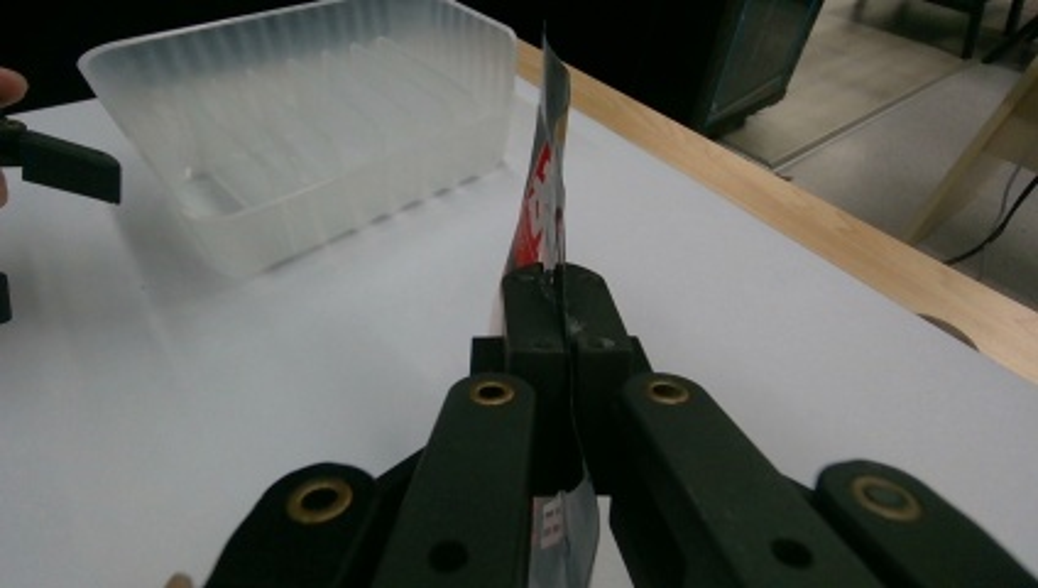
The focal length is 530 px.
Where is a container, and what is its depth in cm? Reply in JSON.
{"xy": [312, 113], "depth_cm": 40.4}
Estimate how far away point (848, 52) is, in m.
2.29
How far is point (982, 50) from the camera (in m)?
2.34
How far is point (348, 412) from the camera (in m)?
0.25
